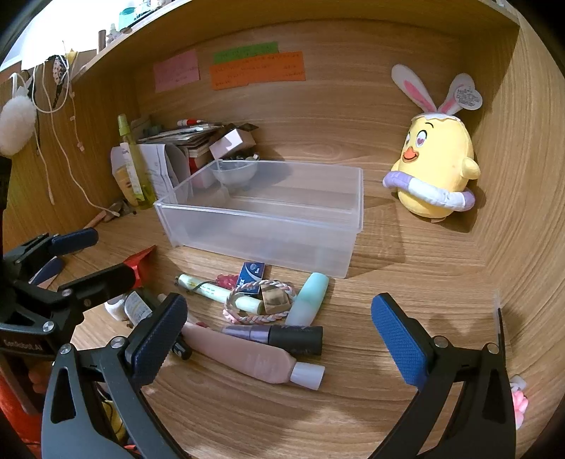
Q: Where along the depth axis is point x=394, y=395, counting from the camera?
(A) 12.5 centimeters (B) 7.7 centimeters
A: (A) 12.5 centimeters
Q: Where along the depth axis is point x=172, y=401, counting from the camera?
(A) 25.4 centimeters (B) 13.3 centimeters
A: (B) 13.3 centimeters
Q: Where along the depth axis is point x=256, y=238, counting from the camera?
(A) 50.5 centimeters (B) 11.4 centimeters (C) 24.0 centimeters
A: (C) 24.0 centimeters
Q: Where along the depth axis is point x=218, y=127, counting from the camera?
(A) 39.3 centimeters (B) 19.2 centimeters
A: (A) 39.3 centimeters
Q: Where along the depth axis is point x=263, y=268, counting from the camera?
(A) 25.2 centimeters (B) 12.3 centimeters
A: (A) 25.2 centimeters
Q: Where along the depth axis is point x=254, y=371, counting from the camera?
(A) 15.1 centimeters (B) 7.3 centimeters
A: (A) 15.1 centimeters
